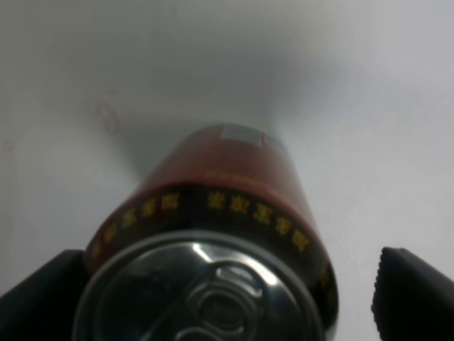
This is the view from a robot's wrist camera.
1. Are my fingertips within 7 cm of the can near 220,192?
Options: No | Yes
Yes
